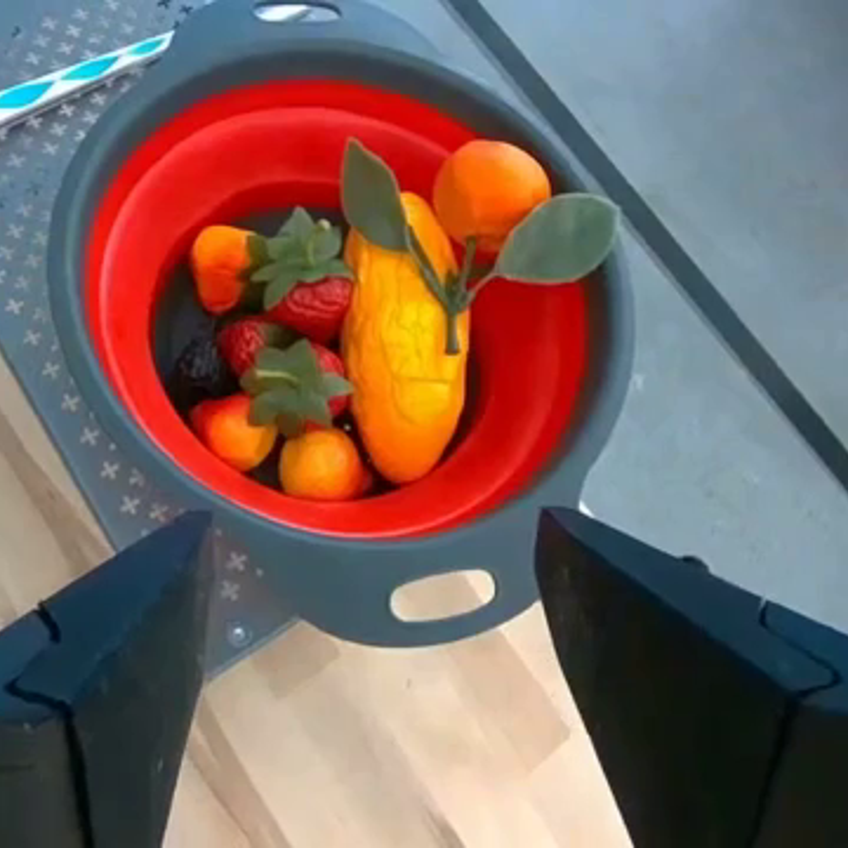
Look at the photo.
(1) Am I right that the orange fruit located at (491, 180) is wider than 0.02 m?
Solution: Yes.
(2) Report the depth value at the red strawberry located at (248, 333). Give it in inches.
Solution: 11.5 in.
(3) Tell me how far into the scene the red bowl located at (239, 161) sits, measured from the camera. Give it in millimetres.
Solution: 304 mm.
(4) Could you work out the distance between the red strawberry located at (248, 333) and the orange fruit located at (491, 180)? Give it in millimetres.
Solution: 104 mm.
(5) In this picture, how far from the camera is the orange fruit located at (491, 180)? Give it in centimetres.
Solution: 27.3 cm.
